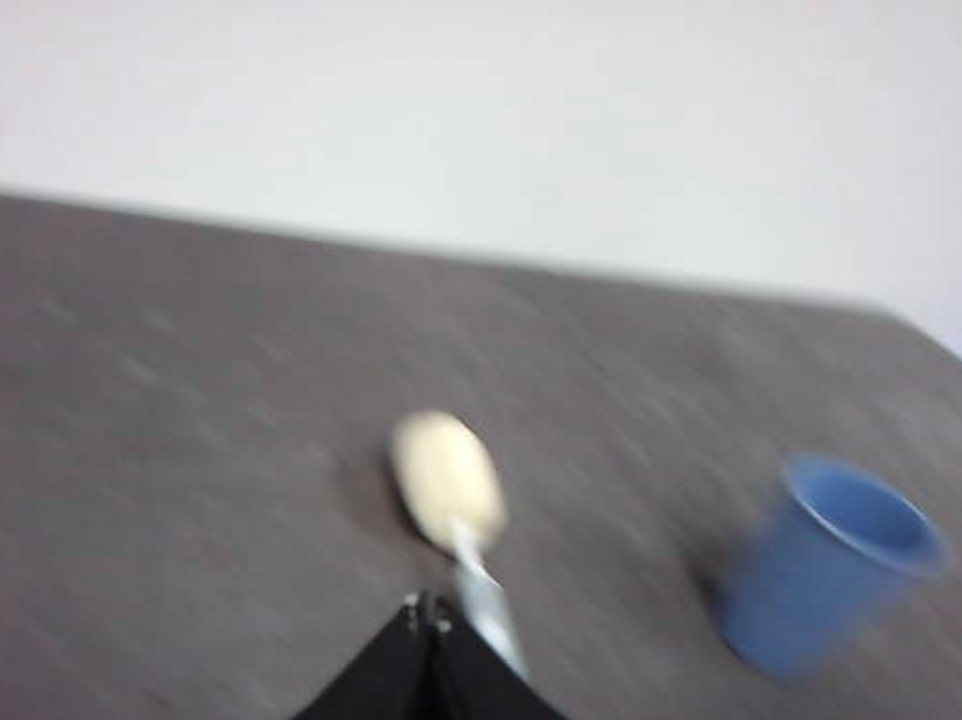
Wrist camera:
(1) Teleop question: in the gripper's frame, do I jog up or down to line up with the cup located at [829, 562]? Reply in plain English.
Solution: In the gripper frame, the vertical direction toward the cup located at [829, 562] is down.
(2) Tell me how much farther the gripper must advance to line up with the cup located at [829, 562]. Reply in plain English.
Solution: Around 28.9cm to go.
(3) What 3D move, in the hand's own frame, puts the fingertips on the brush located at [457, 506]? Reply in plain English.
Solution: It's 1.6cm right, 13.1cm down and 34.7cm forward in the gripper's frame.
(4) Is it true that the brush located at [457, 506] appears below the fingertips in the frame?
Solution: No.
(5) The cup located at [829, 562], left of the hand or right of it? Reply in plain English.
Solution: right
